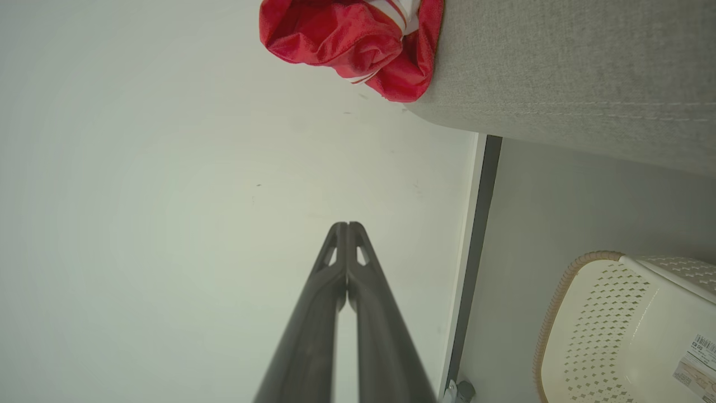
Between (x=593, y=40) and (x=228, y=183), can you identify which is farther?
(x=228, y=183)

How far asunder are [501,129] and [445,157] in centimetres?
40.7

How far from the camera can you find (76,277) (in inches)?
25.72

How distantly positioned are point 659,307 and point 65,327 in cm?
130.5

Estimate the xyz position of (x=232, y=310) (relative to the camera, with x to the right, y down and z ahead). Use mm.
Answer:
(-356, 250, 771)

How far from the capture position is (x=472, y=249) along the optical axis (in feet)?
2.57

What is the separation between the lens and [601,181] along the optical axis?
1.441ft

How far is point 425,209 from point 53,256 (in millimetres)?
924

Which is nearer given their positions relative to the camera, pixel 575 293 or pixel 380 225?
pixel 575 293

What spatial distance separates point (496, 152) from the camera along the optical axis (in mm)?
663

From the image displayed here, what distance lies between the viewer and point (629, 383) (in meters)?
0.40

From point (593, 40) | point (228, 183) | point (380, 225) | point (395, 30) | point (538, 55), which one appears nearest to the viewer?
point (593, 40)

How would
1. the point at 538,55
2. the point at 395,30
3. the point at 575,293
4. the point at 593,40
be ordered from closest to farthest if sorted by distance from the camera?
the point at 593,40 < the point at 538,55 < the point at 395,30 < the point at 575,293

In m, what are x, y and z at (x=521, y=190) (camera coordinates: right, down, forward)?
(0.378, -0.077, 0.623)

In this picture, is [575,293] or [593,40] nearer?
[593,40]

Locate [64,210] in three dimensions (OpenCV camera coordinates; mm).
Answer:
(-659, -30, 579)

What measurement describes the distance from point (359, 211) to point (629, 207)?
1.668ft

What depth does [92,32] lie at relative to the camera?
1.502ft

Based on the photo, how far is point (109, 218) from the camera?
607 mm

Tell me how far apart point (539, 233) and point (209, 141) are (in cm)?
73.8

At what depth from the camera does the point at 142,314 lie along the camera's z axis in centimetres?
73.2

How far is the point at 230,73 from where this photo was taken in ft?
1.73

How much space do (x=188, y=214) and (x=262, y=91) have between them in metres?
0.33
